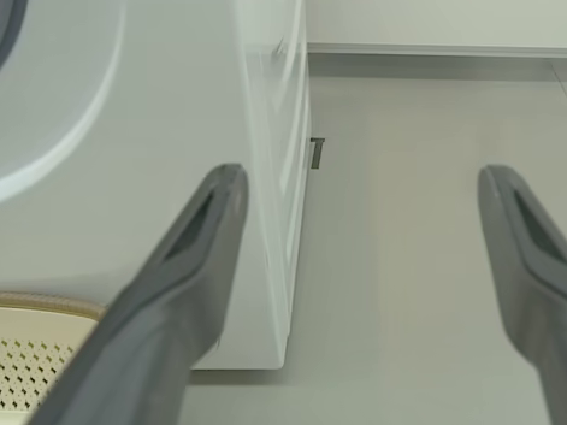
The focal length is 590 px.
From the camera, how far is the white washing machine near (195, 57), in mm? roughly 389 millimeters
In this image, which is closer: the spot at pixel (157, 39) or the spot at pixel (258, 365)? the spot at pixel (157, 39)
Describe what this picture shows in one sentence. Two grey gripper fingers reach over a pale floor beside a white appliance that looks like a front-loading washing machine, with part of a perforated basket at the lower left.
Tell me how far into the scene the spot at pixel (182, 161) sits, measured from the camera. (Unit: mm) roughly 444 millimeters
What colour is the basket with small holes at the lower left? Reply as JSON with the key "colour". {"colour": "cream"}
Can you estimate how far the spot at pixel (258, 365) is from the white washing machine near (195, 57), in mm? roughly 339 millimeters
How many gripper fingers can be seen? Two fingers
